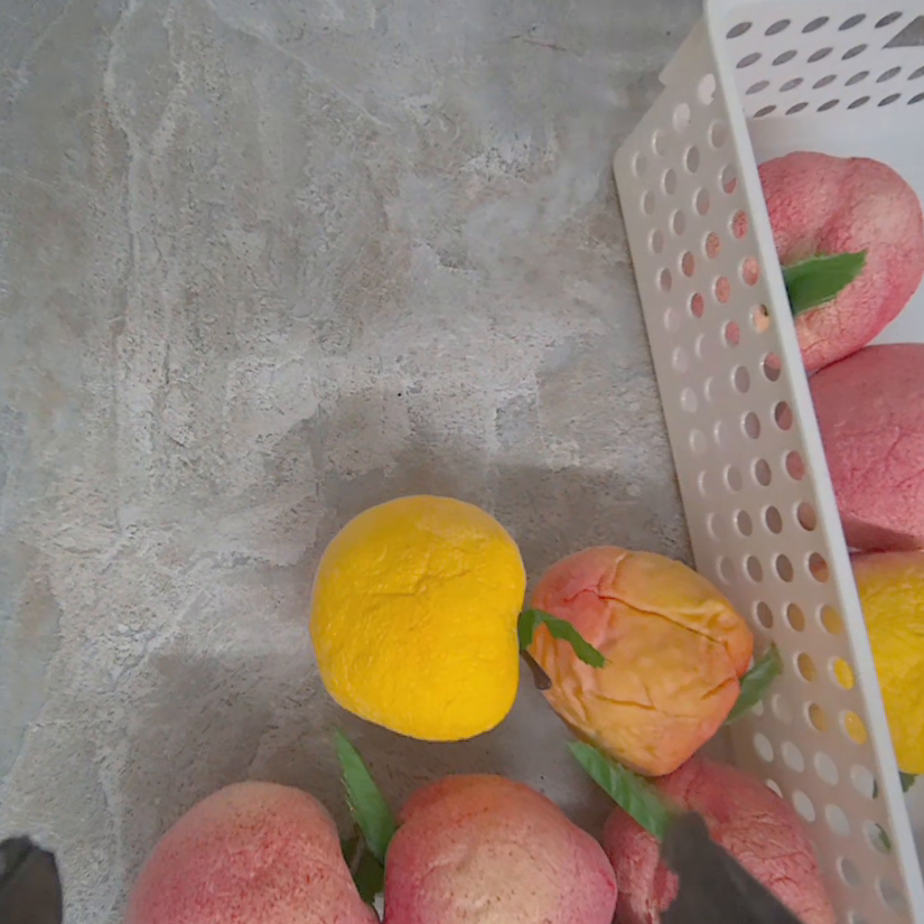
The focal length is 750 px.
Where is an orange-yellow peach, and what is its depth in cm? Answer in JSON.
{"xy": [644, 606], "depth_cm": 23.5}
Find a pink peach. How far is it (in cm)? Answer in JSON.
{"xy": [249, 918], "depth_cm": 19.1}
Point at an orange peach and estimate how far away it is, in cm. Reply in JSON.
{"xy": [756, 830], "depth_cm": 22.4}
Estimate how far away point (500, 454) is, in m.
0.285
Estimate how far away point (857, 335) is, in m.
0.253
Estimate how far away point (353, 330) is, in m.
0.284
